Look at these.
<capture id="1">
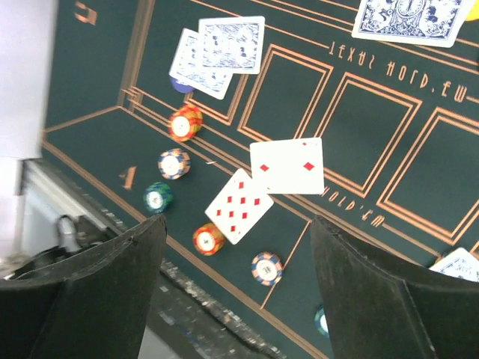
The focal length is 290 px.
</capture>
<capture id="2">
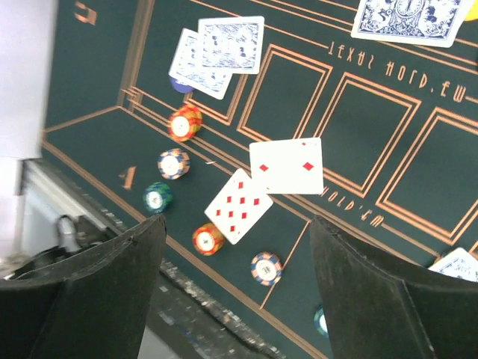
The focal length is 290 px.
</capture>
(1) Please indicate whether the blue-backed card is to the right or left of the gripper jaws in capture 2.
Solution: right
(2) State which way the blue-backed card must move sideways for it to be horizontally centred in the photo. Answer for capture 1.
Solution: left
